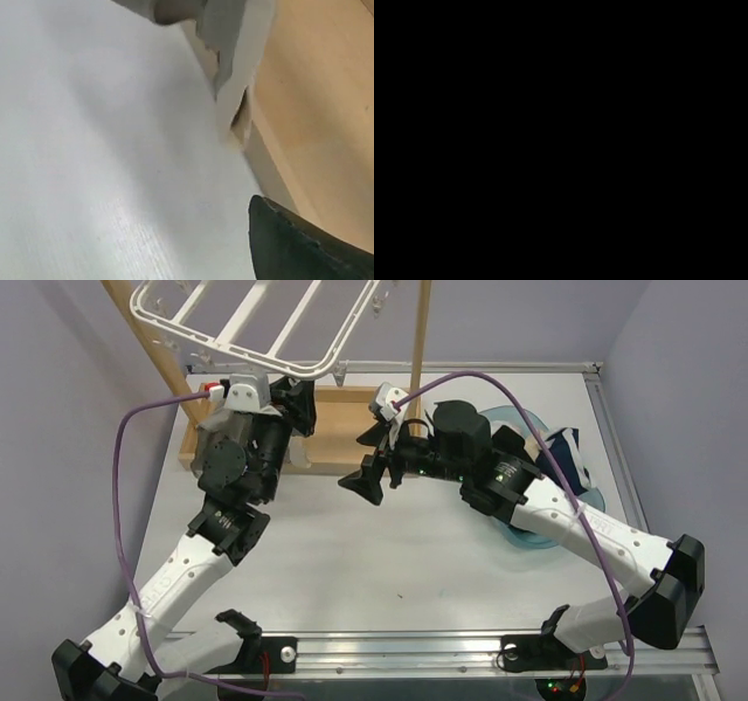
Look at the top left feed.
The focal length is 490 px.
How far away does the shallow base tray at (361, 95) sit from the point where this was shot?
55.7 cm
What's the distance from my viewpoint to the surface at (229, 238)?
47.0 cm
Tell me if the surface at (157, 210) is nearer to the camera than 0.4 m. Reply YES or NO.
NO
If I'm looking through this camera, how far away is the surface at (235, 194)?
49.3 cm
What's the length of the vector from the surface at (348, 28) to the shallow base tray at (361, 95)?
9.6 cm
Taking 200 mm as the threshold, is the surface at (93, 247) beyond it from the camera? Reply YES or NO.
YES
